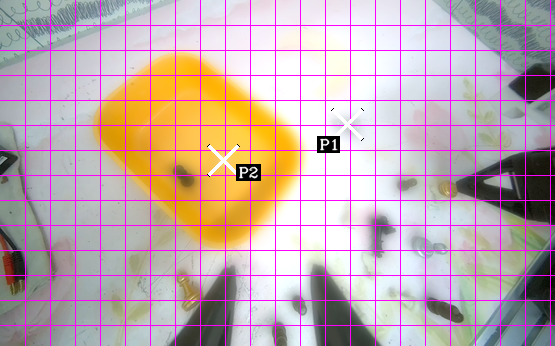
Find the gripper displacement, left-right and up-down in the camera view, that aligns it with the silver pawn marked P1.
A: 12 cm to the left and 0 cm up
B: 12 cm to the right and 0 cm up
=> B
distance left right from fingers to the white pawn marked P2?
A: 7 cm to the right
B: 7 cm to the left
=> B
